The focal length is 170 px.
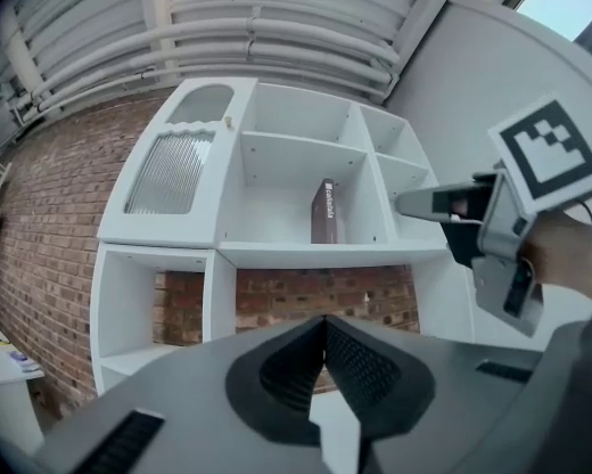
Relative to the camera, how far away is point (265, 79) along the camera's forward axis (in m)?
1.012

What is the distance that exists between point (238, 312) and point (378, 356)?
0.586 metres

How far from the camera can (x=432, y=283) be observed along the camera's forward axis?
20.43 inches

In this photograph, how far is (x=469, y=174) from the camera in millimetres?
582

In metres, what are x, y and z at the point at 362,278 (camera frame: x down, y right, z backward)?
(0.173, 0.268, -0.656)

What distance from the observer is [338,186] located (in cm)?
64.2

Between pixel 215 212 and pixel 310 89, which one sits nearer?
pixel 215 212

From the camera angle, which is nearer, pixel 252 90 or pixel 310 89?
pixel 252 90

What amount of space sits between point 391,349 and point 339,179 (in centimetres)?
61.5

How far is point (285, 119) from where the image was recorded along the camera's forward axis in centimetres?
66.7

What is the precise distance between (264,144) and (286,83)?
1087mm

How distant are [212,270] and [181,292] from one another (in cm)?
37.5

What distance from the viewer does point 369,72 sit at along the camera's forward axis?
2.686 ft

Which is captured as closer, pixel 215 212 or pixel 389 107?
pixel 215 212

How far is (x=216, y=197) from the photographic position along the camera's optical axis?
33.1 centimetres

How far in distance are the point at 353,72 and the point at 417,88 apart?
1.631ft

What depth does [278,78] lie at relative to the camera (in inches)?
39.66

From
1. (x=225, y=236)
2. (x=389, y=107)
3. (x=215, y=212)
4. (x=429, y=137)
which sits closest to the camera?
(x=215, y=212)

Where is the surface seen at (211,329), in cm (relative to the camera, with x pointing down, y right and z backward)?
(16.0, -14.9, -27.0)

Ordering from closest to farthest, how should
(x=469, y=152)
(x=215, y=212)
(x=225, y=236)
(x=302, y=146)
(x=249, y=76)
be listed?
(x=215, y=212)
(x=225, y=236)
(x=302, y=146)
(x=469, y=152)
(x=249, y=76)

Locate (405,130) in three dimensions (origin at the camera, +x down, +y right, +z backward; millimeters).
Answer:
(-502, 501, -618)

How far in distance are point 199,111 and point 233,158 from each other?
9.23 inches

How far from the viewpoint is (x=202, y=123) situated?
0.394 meters
